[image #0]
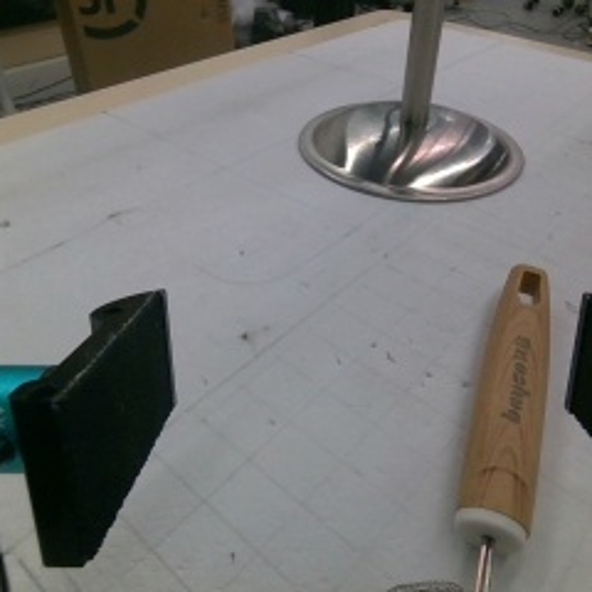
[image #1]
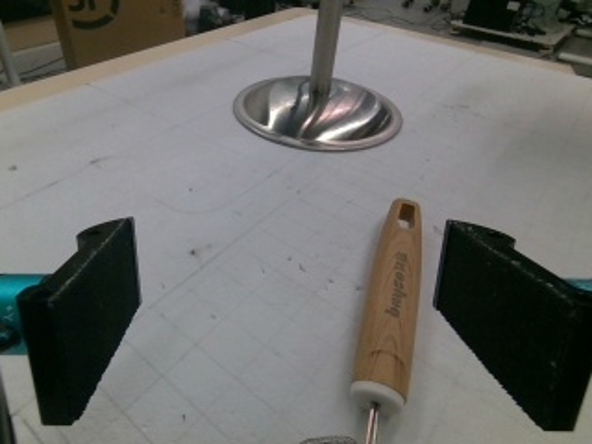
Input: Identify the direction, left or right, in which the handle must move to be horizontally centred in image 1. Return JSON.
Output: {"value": "left"}
